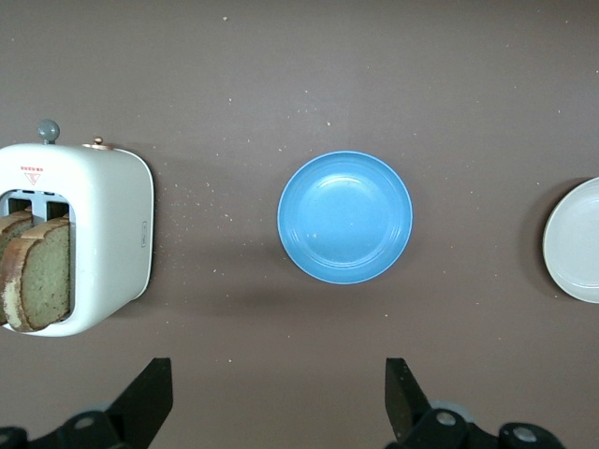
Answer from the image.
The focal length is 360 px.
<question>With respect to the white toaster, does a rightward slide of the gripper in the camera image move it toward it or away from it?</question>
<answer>away from it</answer>
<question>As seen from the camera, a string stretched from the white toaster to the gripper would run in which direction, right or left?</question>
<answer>right</answer>
